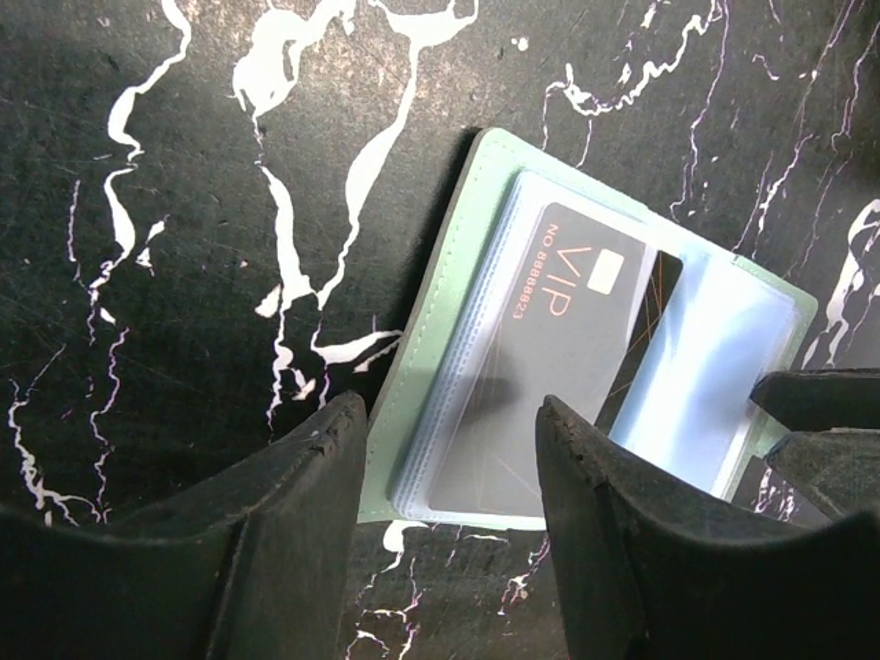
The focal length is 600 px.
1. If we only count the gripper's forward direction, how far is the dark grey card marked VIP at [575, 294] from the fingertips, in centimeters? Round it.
3
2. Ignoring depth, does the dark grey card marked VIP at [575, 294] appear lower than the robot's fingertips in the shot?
no
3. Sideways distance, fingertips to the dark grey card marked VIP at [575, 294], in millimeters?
right: 34
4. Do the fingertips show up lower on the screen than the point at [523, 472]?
no
